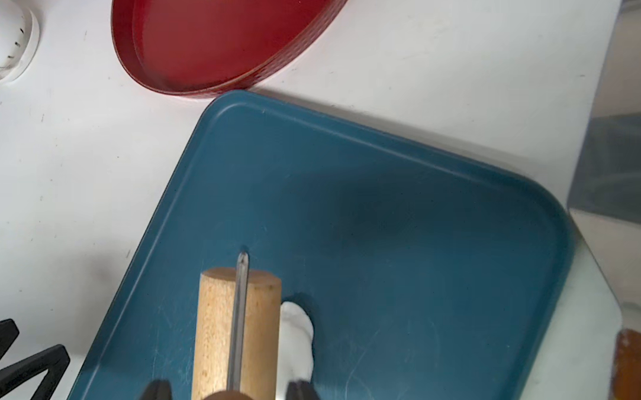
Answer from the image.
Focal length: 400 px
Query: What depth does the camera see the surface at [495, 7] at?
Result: 29.2 cm
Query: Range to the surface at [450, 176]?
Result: 27.2 cm
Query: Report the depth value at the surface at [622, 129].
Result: 25.5 cm
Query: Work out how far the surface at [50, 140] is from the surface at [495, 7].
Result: 47.0 cm
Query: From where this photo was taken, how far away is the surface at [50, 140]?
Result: 43.0 cm
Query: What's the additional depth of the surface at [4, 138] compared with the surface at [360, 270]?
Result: 19.4 cm
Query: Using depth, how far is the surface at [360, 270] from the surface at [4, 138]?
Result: 51.5 cm
